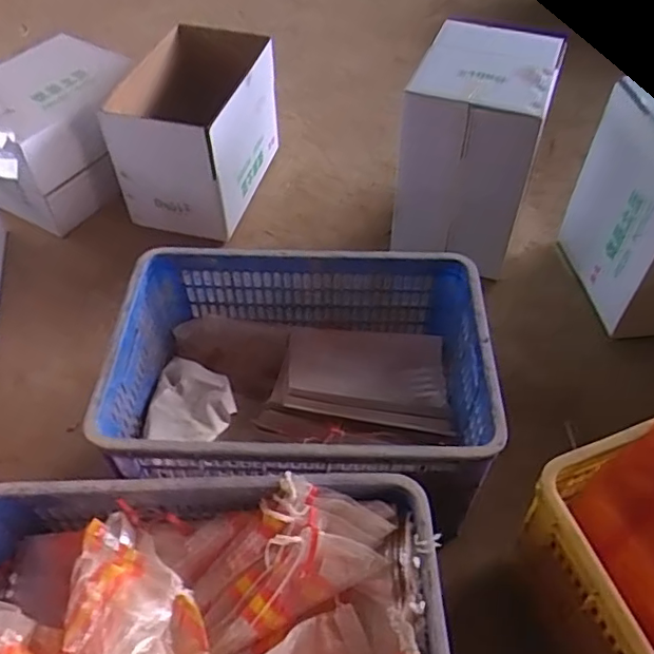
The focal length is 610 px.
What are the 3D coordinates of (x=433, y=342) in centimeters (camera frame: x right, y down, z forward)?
(18.7, 2.7, 108.0)

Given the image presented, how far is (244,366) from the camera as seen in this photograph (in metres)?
1.083

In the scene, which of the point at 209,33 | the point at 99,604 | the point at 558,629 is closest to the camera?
the point at 99,604

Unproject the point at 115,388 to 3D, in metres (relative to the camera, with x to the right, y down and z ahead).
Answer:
(-0.286, 0.083, 0.826)

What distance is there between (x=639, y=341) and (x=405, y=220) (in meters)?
0.551

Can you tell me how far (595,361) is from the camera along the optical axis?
4.042 feet

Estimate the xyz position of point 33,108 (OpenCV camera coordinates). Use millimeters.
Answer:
(-599, -446, 1247)

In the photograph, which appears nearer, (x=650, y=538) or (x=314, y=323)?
(x=650, y=538)

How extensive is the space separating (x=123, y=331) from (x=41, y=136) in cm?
66.2

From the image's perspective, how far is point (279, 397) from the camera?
3.066 feet

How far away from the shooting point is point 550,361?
1.224 metres

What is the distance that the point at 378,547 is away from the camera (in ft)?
2.232

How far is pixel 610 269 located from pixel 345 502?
31.04 inches

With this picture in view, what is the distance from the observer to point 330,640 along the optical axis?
2.089ft

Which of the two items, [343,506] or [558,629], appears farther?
[558,629]

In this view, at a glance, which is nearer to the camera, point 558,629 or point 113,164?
point 558,629

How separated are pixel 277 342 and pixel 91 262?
1.685ft

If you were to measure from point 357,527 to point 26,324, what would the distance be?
895 mm

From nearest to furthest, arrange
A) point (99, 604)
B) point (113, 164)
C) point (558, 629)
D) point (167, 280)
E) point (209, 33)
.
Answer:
point (99, 604), point (558, 629), point (167, 280), point (113, 164), point (209, 33)

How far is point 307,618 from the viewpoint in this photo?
65.2cm

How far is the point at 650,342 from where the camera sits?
1239mm

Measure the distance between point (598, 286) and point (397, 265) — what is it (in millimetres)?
527

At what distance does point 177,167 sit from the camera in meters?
1.243
